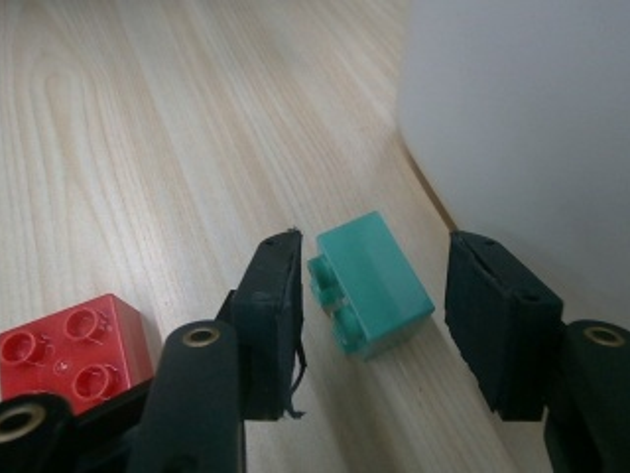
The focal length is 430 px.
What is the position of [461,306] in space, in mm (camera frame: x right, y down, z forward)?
(31, 15, 90)

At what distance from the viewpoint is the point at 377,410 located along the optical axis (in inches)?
4.87

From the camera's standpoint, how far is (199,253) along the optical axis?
14.8 cm

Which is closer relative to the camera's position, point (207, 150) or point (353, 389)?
point (353, 389)

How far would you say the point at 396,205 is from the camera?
0.501ft

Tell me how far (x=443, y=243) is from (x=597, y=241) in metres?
0.07

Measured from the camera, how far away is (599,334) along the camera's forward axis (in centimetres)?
6.6

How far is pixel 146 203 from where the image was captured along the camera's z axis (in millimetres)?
157

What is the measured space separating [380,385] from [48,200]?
13.4 centimetres

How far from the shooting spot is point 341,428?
0.401ft

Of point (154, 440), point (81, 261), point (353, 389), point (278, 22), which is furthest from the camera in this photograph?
point (278, 22)

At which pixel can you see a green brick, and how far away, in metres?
(375, 286), 0.108 metres

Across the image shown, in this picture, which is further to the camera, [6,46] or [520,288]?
[6,46]

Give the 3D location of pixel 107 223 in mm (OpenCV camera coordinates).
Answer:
(-73, -5, 154)

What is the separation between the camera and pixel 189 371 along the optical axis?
6.2cm

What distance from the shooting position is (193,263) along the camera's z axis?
5.77 inches

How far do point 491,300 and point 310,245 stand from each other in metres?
0.08

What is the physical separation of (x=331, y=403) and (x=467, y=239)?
64mm

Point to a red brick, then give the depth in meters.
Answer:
[69, 345], 0.117 meters
